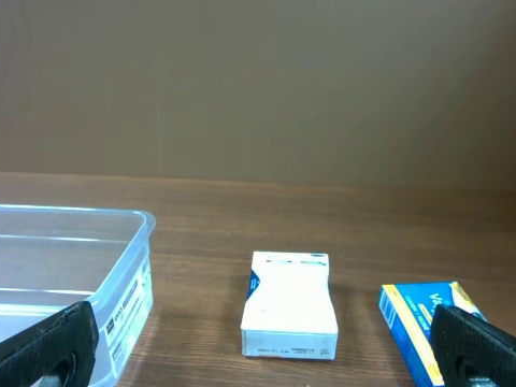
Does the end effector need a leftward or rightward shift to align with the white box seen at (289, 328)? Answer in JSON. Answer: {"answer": "right"}
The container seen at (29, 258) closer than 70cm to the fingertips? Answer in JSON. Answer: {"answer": true}
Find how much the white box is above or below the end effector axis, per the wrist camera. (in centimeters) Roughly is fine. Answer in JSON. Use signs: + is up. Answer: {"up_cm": -15}
